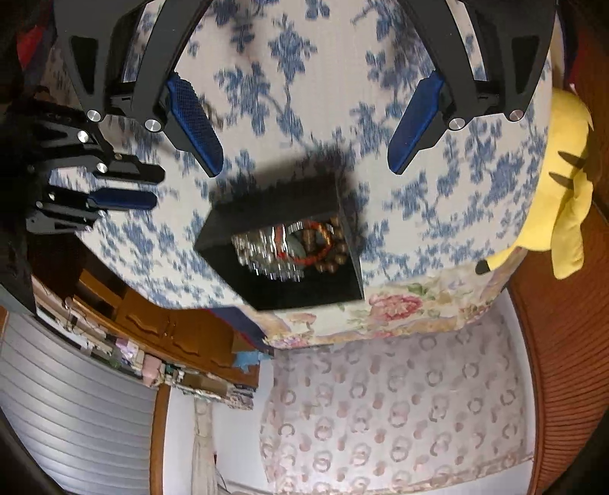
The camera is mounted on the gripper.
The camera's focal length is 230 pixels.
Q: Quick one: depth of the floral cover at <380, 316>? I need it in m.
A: 1.04
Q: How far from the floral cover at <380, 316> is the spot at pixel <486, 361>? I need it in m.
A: 1.32
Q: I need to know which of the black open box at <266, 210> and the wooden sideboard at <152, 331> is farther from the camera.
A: wooden sideboard
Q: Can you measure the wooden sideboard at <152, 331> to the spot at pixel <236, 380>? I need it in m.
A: 0.93
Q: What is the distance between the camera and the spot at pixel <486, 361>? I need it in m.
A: 1.28
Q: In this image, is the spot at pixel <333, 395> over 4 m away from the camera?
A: No.
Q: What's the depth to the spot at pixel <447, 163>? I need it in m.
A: 0.18
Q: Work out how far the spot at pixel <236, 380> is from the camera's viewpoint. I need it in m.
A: 1.68
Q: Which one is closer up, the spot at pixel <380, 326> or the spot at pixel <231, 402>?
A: spot at pixel <380, 326>
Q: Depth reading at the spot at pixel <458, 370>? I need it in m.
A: 1.36
